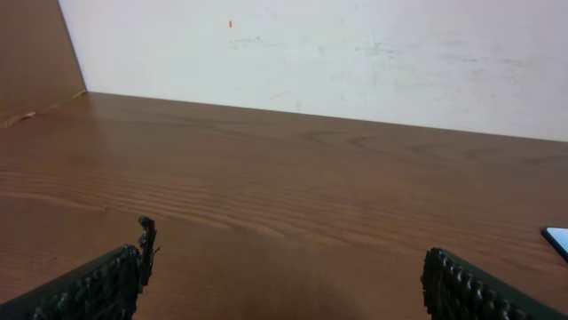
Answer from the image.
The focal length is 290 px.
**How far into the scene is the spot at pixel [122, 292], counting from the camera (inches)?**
3.4 in

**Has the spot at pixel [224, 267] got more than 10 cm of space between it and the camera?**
yes

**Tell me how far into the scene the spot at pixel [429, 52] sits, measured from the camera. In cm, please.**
53.2 cm

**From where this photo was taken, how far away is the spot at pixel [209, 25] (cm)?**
55.7 cm

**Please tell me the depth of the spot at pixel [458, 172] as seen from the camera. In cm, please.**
45.6 cm

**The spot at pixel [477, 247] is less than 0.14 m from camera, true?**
no

